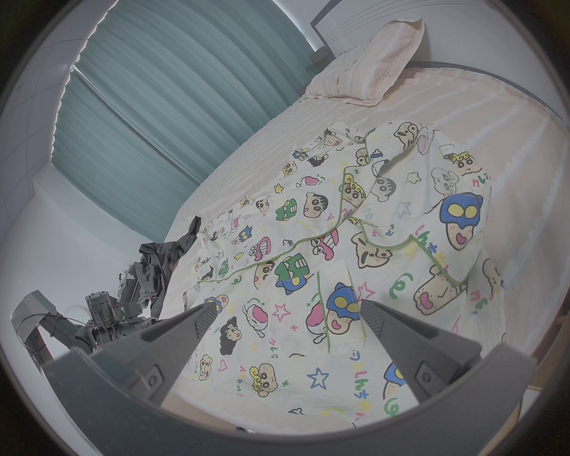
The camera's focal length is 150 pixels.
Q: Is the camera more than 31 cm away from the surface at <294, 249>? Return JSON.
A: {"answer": false}
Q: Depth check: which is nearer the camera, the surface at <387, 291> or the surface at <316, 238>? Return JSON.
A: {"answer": "surface at <387, 291>"}
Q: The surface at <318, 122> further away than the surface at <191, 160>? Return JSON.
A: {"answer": false}
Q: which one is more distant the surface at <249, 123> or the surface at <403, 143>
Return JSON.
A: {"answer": "surface at <249, 123>"}
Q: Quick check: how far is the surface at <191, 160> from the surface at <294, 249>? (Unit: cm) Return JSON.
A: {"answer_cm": 175.1}
